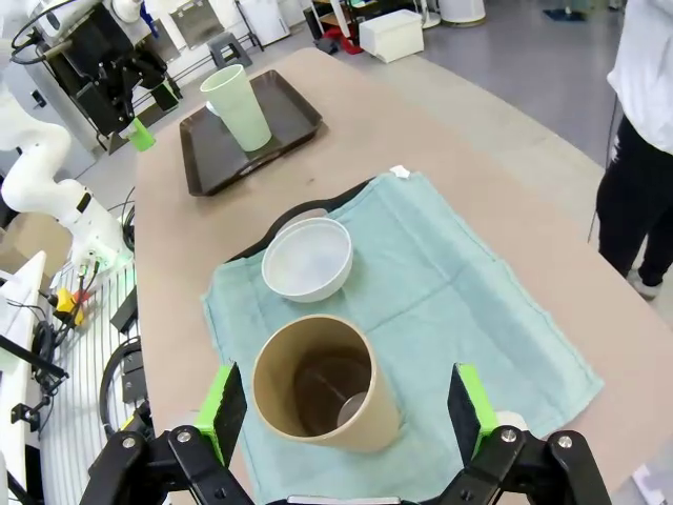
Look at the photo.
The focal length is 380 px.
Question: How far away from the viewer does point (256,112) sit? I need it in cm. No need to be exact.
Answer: About 67 centimetres.

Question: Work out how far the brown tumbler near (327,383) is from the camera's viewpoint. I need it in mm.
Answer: About 331 millimetres.

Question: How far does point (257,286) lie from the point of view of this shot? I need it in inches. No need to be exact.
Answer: About 20 inches.

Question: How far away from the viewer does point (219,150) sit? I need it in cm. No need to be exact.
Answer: About 77 centimetres.

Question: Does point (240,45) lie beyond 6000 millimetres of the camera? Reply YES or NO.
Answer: NO.

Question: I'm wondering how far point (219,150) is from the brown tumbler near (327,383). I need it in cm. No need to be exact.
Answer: About 61 centimetres.

